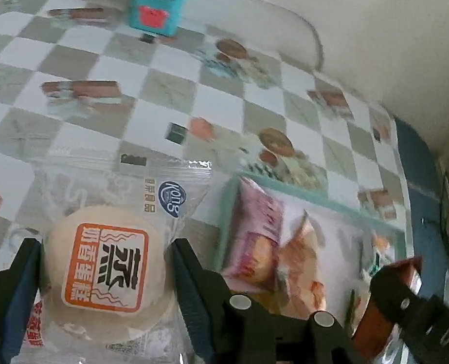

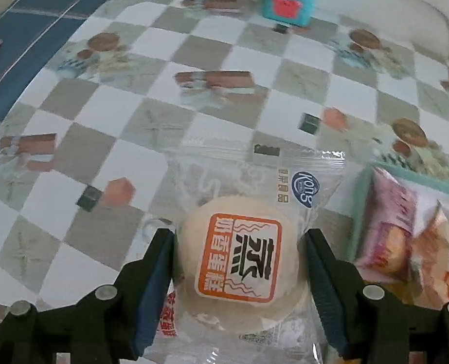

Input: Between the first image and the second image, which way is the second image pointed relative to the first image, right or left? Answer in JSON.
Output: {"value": "left"}
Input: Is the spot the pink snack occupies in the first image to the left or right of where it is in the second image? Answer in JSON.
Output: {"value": "left"}
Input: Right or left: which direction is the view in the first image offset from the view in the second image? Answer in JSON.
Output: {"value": "right"}
